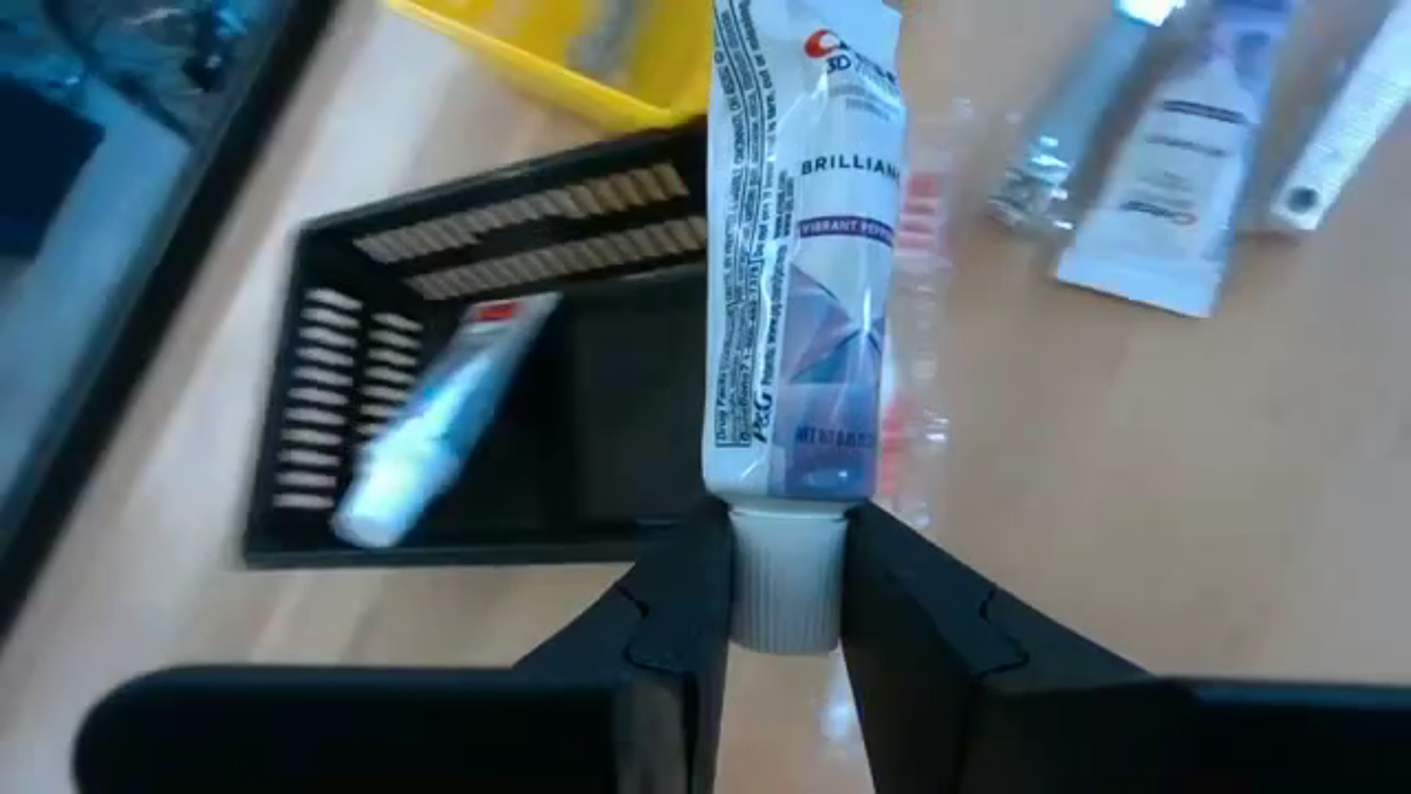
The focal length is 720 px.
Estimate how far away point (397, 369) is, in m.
0.26
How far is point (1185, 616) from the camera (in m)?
0.16
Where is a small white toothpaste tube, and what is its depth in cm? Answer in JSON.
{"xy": [805, 89], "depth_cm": 9.2}
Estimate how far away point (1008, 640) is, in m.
0.06
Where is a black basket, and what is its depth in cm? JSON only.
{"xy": [576, 486], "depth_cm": 23.1}
